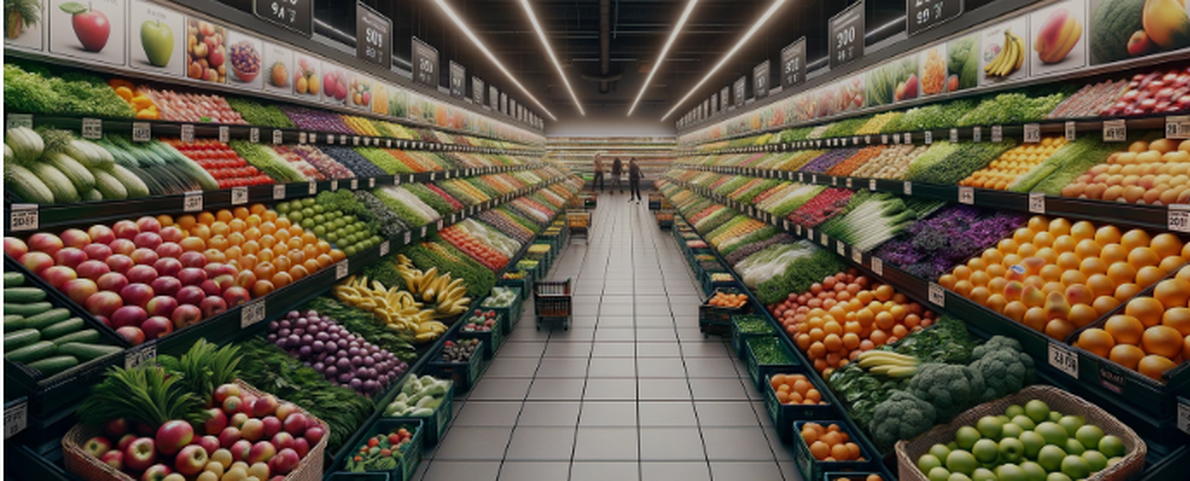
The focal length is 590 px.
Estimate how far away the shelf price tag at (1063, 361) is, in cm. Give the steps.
Edge pixels: (1049, 343), (1078, 378)
Real span ≈ 17.6 cm
Span in pixels = √((1078 - 1049)² + (378 - 343)²) = 45 px
Distance = focal length · real span / span in pixels = 590 · 17.6 / 45 = 230.8 cm
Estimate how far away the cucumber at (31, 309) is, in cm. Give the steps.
Edge pixels: (3, 309), (52, 308)
Real span ≈ 17.2 cm
Span in pixels = √((52 - 3)² + (309 - 308)²) = 49 px
Distance = focal length · real span / span in pixels = 590 · 17.2 / 49 = 207.1 cm
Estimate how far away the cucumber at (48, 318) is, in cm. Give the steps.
Edge pixels: (25, 326), (69, 310)
Real span ≈ 16.5 cm
Span in pixels = √((69 - 25)² + (326 - 310)²) = 47 px
Distance = focal length · real span / span in pixels = 590 · 16.5 / 47 = 207.1 cm
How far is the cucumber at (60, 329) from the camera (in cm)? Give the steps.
Edge pixels: (41, 335), (84, 321)
Real span ≈ 16.0 cm
Span in pixels = √((84 - 41)² + (335 - 321)²) = 45 px
Distance = focal length · real span / span in pixels = 590 · 16.0 / 45 = 209.8 cm
